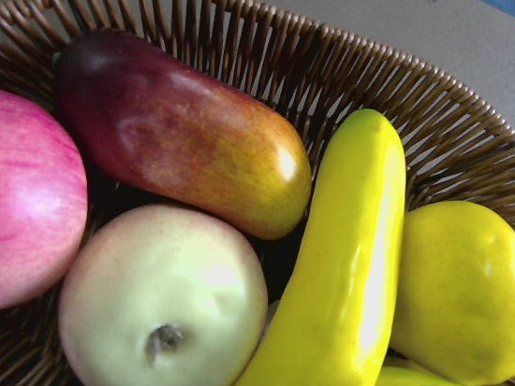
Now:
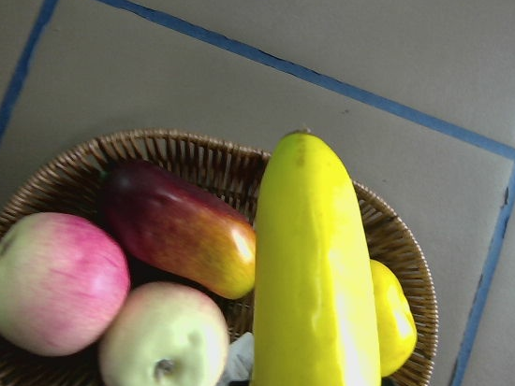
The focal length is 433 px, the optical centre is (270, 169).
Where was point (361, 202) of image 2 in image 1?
[465, 120]
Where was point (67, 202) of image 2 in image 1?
[17, 90]
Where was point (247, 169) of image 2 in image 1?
[295, 58]
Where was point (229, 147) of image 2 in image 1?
[272, 14]
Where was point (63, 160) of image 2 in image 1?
[7, 13]
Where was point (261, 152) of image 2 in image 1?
[321, 26]
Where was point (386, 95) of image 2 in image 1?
out of view
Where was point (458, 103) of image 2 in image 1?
out of view
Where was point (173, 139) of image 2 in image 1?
out of view
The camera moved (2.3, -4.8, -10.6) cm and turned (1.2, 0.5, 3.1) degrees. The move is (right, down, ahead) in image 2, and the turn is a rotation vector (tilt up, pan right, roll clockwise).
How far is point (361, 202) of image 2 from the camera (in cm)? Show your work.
Same point in image 1: (465, 120)
Lens distortion: small
With the camera's turn undone = (465, 120) rotated by (-1.2, -0.5, -3.1) degrees = (457, 119)
Shift in x = 457 - 361 = 96 px
Pixels from centre = 457 - 270 = 187 px
Depth = (focal length * move right - pixels from centre * move ahead) / shift = (433 * 2.3 - 187 * (-10.6)) / 96 = (995.9 - (-1982.2)) / 96 = 2978.1 / 96 = 31.0 cm
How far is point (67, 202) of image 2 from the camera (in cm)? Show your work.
Same point in image 1: (17, 90)
Lens distortion: small
With the camera's turn undone = (17, 90) rotated by (-1.2, -0.5, -3.1) degrees = (9, 113)
Shift in y = 113 - 202 = -89 px
Pixels from centre = 113 - 169 = -56 px
Depth = (focal length * move down - pixels from centre * move ahead) / shift = (433 * (-4.8) - (-56) * (-10.6)) / (-89) = (-2078.4 - 593.6) / (-89) = -2672 / (-89) = 30.0 cm
